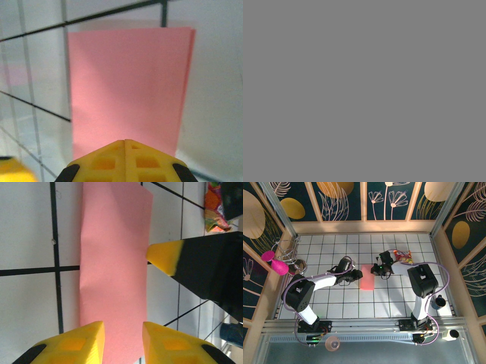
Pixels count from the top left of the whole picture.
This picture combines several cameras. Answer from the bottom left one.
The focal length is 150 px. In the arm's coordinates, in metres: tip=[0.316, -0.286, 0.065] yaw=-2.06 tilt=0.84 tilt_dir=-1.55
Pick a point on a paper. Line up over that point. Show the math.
Paper: at (114, 258)
Where the gripper would land: (79, 308)
Offset right in the image ~ 0.039 m
Offset up in the image ~ 0.044 m
Image right, in the arm's axes = (cos(yaw), sin(yaw)) = (cos(-2.06), sin(-2.06)) = (-0.470, -0.883)
Image up, in the arm's axes = (-sin(yaw), cos(yaw)) = (0.883, -0.470)
Move = offset right * image right + offset up * image up = 0.039 * (-0.470, -0.883) + 0.044 * (0.883, -0.470) = (0.021, -0.055) m
Target = tip + move = (0.316, -0.286) + (0.021, -0.055) = (0.337, -0.341) m
Distance to move = sqrt(0.021**2 + (-0.055)**2) = 0.059 m
Lined up already (within 0.02 m)? 0.059 >= 0.02, so no
